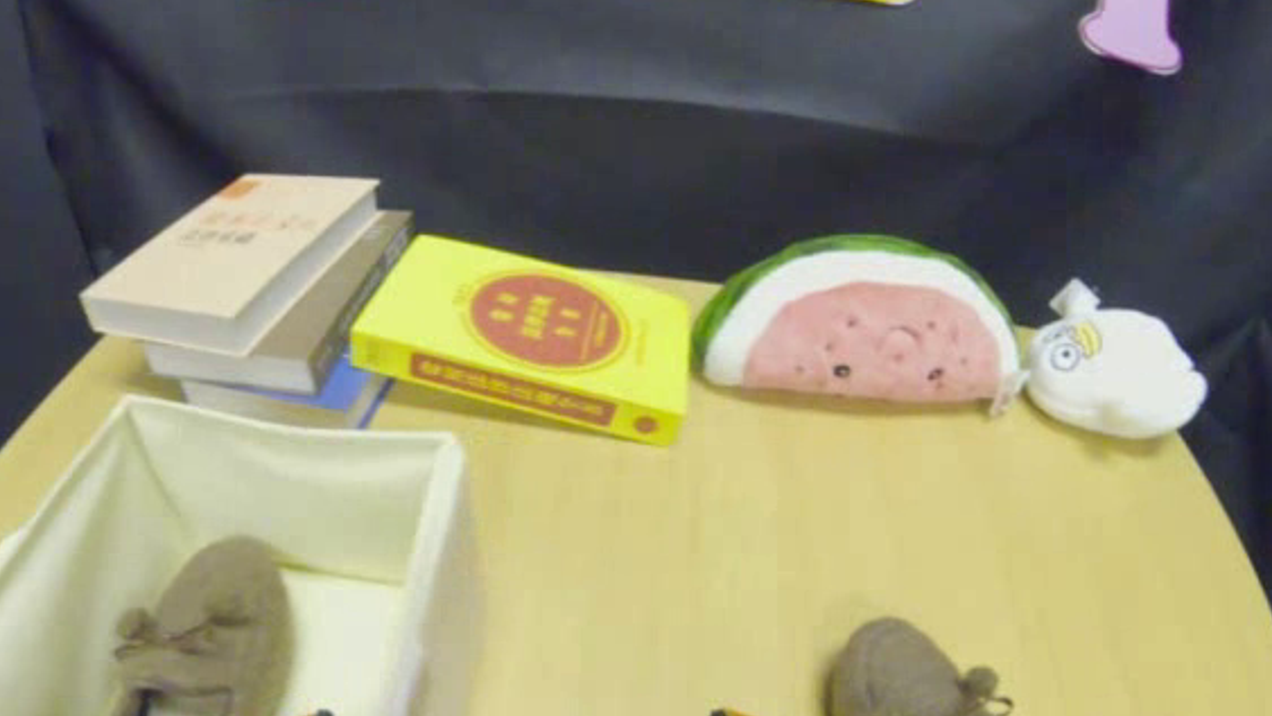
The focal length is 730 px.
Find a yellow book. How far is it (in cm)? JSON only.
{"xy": [536, 335], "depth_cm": 58.8}
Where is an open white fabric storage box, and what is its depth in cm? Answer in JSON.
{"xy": [416, 572], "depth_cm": 27.1}
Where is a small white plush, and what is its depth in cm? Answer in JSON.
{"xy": [1117, 369], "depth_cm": 53.3}
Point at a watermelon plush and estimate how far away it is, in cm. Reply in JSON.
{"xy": [864, 324], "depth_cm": 56.3}
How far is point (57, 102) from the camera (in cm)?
78.1
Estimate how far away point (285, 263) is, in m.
0.564
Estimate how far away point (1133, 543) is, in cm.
46.5
